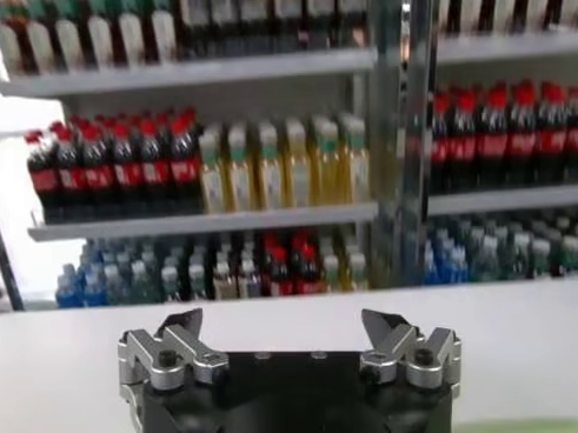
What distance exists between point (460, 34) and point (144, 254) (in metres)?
0.99

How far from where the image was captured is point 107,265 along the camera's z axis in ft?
3.34

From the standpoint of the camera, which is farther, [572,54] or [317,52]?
[572,54]

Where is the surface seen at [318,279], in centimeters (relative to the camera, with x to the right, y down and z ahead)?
(7.7, 16.9, 104.7)

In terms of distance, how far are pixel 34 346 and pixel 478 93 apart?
1.13 m

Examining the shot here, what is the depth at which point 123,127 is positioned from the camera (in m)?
0.94

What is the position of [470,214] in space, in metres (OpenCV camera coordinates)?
(0.557, -0.005, 1.230)

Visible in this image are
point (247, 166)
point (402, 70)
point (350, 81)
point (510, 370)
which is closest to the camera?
point (510, 370)

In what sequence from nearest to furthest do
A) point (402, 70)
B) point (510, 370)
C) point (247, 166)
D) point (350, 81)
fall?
point (510, 370)
point (402, 70)
point (247, 166)
point (350, 81)

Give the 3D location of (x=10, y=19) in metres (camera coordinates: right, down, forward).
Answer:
(-0.629, -0.444, 0.825)

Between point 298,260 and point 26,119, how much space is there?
4.019 ft

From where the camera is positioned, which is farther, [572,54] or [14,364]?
[572,54]

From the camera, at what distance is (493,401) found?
323mm

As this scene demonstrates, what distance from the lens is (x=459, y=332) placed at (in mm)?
406

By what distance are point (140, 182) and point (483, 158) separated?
2.811 feet

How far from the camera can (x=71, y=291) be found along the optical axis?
3.310 feet

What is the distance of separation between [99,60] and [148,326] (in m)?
0.72

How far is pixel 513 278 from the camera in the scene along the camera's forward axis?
1.09 metres

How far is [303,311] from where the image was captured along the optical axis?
448mm

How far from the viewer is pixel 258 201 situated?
0.99 meters

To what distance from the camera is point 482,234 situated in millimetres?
1106

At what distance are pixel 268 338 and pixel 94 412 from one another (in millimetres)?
173

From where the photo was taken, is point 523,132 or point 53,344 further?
point 523,132
